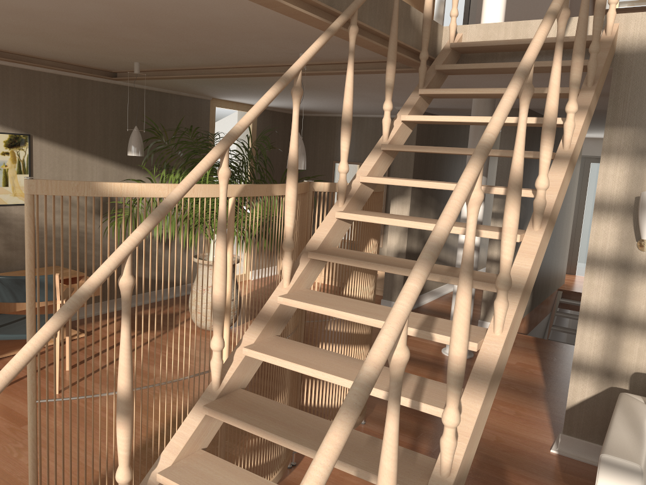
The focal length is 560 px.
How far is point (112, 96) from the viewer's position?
5.68 meters

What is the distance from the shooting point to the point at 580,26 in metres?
2.47

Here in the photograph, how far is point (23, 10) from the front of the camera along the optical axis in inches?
124

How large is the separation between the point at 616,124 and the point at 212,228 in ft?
12.0

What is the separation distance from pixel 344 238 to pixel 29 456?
184 cm

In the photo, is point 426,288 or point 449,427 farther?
point 426,288

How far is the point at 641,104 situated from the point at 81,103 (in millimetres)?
4735

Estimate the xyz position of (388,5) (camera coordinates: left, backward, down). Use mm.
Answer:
(-362, -3106, -1312)

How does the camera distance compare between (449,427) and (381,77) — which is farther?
(381,77)

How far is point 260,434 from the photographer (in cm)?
192

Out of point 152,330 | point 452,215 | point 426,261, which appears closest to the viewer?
point 426,261

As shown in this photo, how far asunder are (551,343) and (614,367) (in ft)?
8.50

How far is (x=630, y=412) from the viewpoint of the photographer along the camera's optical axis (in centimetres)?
290

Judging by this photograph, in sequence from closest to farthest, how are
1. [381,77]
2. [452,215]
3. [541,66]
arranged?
1. [452,215]
2. [541,66]
3. [381,77]

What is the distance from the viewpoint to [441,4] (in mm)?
3754

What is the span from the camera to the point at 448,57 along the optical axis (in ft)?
11.7

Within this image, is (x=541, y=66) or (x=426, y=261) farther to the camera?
(x=541, y=66)

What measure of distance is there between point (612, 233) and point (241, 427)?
2.54m

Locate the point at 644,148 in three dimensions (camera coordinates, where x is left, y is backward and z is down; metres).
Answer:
(-1.85, -3.21, -0.54)

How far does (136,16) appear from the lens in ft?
10.1

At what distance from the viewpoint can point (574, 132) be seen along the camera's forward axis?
263 centimetres

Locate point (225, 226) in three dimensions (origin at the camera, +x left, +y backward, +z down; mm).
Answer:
(358, -2054, -59)

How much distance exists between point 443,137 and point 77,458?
234 inches
